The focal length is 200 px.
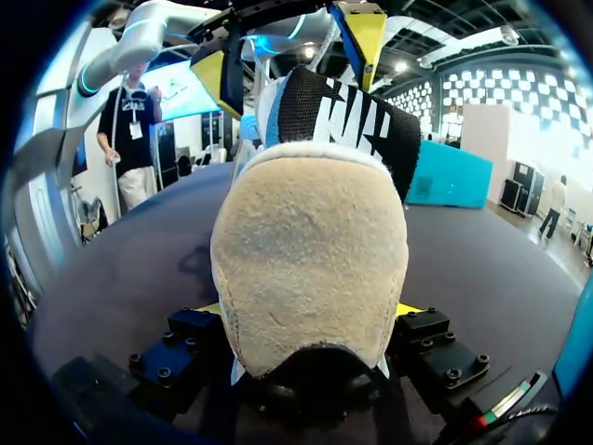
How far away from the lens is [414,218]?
11.76 inches

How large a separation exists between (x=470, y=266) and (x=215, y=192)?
508mm

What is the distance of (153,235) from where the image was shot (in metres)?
0.248

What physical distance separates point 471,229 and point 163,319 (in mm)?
464

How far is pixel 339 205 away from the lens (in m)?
0.053

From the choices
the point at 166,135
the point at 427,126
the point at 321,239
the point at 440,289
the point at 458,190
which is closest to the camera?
the point at 321,239

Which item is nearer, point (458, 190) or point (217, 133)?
point (458, 190)

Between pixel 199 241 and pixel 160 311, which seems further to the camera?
pixel 199 241

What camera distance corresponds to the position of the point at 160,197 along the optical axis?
16.76 inches

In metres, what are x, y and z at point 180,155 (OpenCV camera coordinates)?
(-2.137, -1.215, 2.980)

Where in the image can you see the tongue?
(343, 114)

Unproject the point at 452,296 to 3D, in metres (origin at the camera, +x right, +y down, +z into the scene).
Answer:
(0.151, 0.072, 0.136)

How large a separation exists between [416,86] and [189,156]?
23.374 feet

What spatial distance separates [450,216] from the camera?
1.011 ft

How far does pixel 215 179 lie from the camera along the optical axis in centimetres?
56.7

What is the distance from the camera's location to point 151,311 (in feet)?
0.415

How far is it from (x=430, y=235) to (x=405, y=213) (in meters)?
0.083

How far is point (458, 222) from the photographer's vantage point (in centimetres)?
28.5
